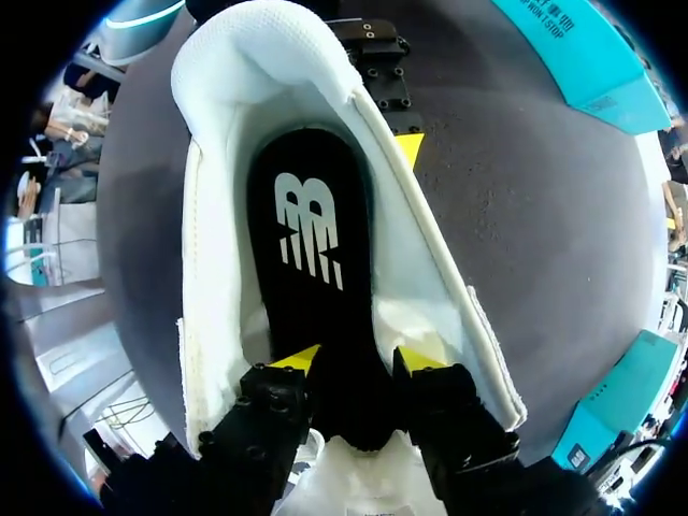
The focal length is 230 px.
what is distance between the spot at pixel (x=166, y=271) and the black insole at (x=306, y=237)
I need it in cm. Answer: About 16.4 cm, straight-line.
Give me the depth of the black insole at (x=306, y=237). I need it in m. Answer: Estimated at 0.106 m.
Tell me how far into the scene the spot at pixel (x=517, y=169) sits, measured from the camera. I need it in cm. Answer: 13.9 cm.
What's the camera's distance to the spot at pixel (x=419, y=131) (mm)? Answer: Close to 92 mm.
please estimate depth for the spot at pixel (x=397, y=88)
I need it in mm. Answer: Its depth is about 88 mm.
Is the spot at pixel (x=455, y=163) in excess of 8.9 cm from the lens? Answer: Yes.
